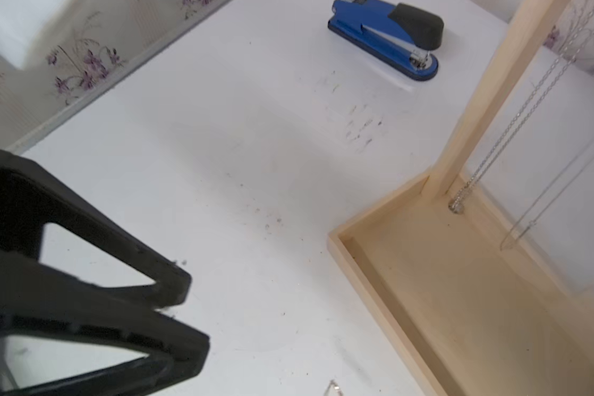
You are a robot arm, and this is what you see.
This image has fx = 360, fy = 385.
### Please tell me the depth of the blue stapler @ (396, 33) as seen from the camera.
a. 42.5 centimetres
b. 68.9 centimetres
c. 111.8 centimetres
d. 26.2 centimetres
a.

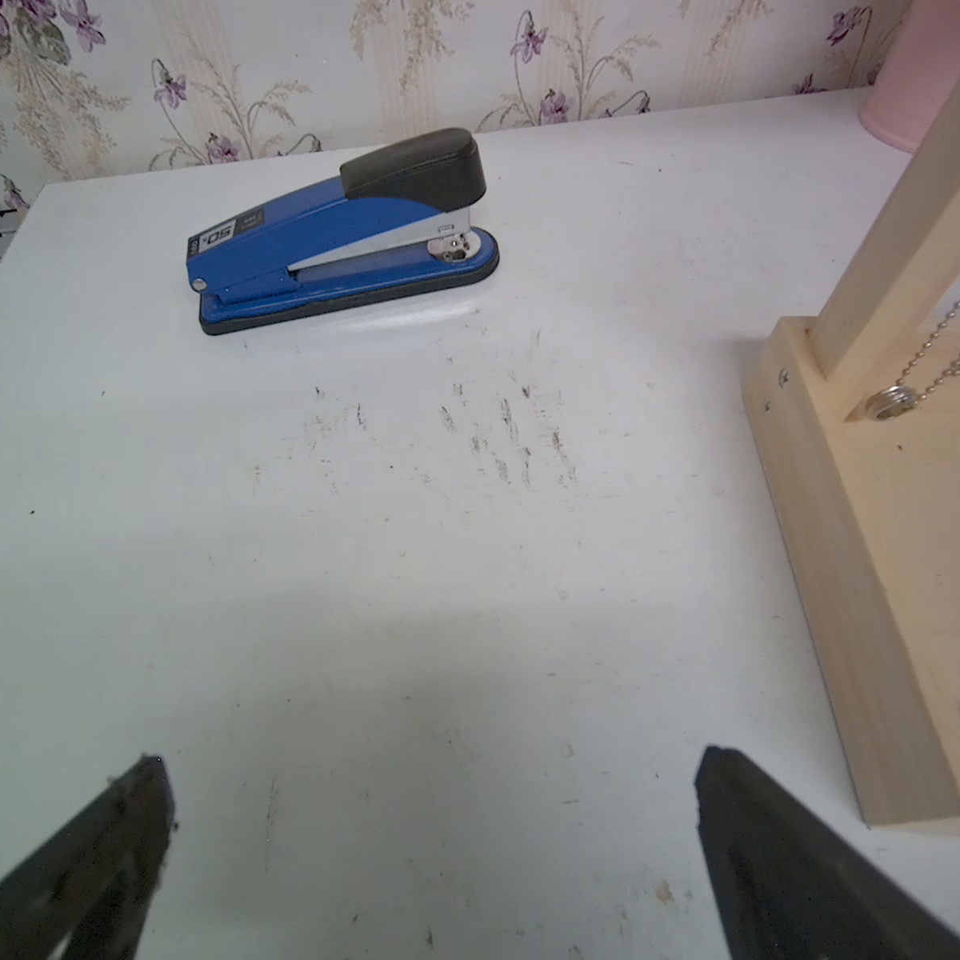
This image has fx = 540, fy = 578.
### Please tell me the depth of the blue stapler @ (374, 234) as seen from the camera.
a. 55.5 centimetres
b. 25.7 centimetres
b.

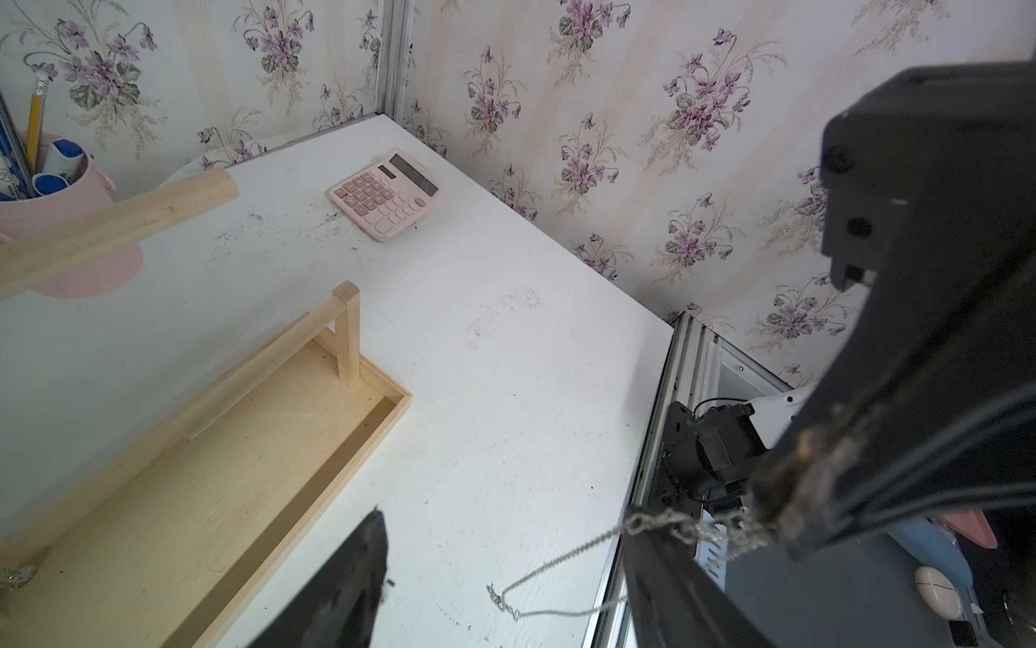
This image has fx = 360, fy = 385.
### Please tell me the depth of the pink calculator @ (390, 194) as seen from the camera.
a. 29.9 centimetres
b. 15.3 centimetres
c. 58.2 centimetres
c.

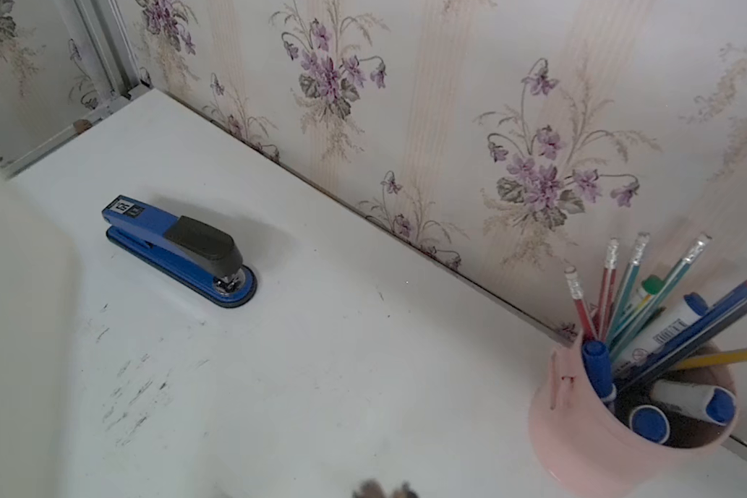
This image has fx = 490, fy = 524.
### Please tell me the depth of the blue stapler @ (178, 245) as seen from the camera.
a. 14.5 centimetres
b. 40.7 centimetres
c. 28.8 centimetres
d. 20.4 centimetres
b.

